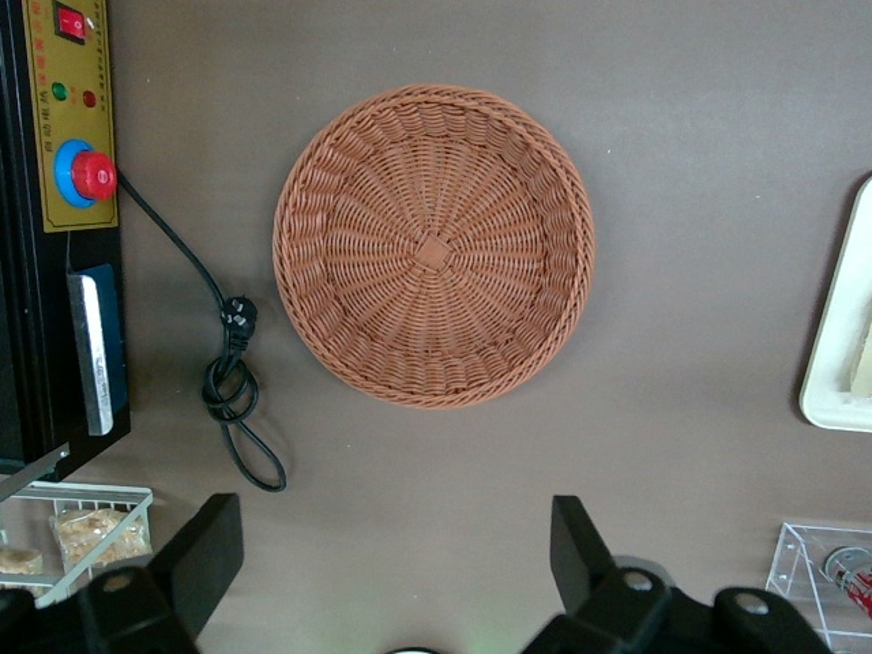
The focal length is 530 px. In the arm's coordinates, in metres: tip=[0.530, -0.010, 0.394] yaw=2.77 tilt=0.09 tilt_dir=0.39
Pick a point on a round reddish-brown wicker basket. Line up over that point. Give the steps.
Round reddish-brown wicker basket: at (433, 237)
Going straight down, the gripper lands at: (448, 301)
Error right in the image: about -0.013 m
Error up in the image: about 0.064 m
Image right, in the arm's axes = (cos(yaw), sin(yaw)) = (cos(2.77), sin(2.77)) = (-0.932, 0.363)
Image up, in the arm's axes = (-sin(yaw), cos(yaw)) = (-0.363, -0.932)
Move = error right * image right + error up * image up = -0.013 * (-0.932, 0.363) + 0.064 * (-0.363, -0.932) = (-0.011, -0.064) m
New position = tip + move = (0.530, -0.010) + (-0.011, -0.064) = (0.519, -0.074) m
Distance to move = sqrt((-0.011)^2 + (-0.064)^2) = 0.065 m
Lined up before moving (within 0.02 m)? 0.065 >= 0.02, so no
